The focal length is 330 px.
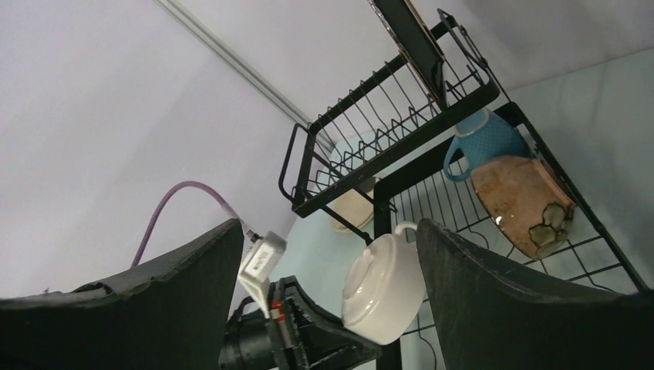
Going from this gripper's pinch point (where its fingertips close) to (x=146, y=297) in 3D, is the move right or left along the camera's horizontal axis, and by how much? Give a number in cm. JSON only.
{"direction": "left", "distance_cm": 4.0}

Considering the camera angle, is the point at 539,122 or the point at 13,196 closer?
the point at 539,122

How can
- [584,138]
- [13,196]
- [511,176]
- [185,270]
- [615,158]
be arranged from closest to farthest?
[185,270] → [511,176] → [615,158] → [584,138] → [13,196]

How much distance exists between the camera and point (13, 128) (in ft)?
2.151

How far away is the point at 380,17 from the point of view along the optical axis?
0.928 feet

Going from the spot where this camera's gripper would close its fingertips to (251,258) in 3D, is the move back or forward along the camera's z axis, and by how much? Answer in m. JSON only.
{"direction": "forward", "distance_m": 0.165}

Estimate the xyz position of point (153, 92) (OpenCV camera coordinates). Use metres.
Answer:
(-0.434, -0.230, 0.812)

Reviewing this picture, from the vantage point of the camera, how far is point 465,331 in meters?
0.095

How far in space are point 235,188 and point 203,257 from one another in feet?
2.754

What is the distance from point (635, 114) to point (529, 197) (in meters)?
0.237

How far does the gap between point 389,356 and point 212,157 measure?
663 mm

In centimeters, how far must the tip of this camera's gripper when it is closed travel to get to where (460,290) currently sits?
6.6

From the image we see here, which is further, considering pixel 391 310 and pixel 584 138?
pixel 584 138

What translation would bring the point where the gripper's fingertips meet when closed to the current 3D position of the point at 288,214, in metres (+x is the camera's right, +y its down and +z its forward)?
(-0.125, 0.070, 0.850)

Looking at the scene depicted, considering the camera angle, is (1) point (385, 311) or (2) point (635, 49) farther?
(2) point (635, 49)

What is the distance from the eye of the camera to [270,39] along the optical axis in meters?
0.815

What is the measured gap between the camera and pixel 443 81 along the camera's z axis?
0.932 ft

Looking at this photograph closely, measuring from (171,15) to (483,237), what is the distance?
0.901 meters

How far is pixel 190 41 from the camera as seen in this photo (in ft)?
2.875

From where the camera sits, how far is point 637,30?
0.466 metres

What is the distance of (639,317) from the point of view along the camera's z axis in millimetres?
44

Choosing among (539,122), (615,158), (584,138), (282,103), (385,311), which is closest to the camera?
(385,311)

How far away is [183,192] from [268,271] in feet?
1.996

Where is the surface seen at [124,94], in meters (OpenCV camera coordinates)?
(-0.484, -0.215, 0.775)

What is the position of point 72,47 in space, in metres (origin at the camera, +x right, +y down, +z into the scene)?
(-0.569, -0.305, 0.724)

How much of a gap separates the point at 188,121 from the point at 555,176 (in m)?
0.802

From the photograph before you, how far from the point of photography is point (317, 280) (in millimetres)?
717
